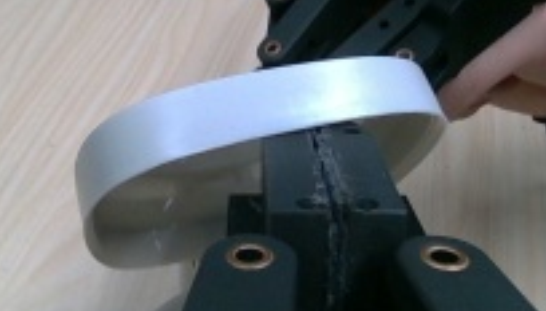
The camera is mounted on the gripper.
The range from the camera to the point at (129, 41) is forty centimetres.
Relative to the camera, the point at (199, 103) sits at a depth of ten centimetres.
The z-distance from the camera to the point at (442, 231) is thirty centimetres.
